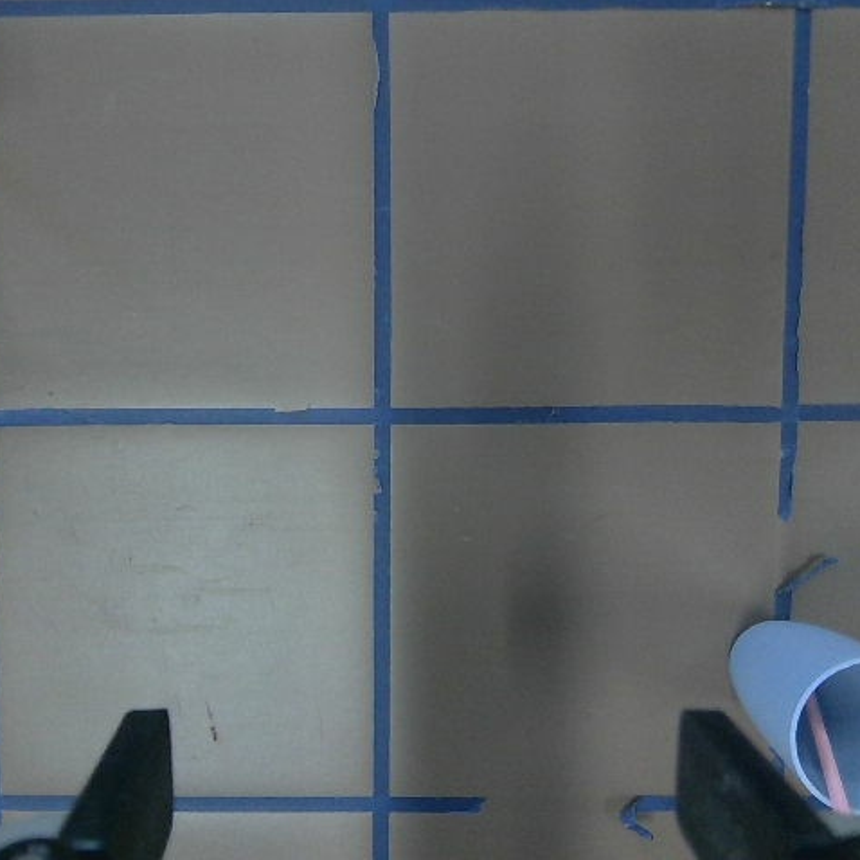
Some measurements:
Distance from the jaw tips to the blue cup at (783, 661) along the approach axis?
A) 0.283 meters
B) 0.596 meters
Answer: A)
What's the horizontal offset of the blue cup at (783, 661) from the tool tip in this view?
A) 0.221 meters to the right
B) 0.221 meters to the left
Answer: A)
